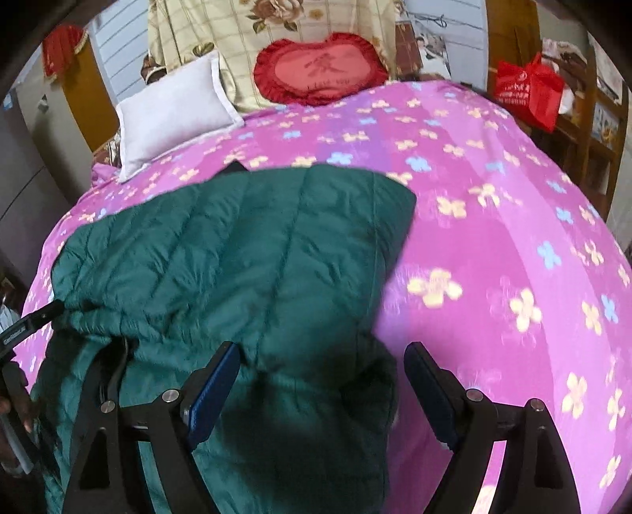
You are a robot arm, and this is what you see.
**Question:** Find the distance between point (247,480) and the camera.
**Answer:** About 9.7 cm

**Question:** So how far is point (424,116) from point (247,480)?
**Answer:** About 63.0 cm

**Question:** how far point (395,113) from point (368,135)
**Answer:** About 16.0 cm

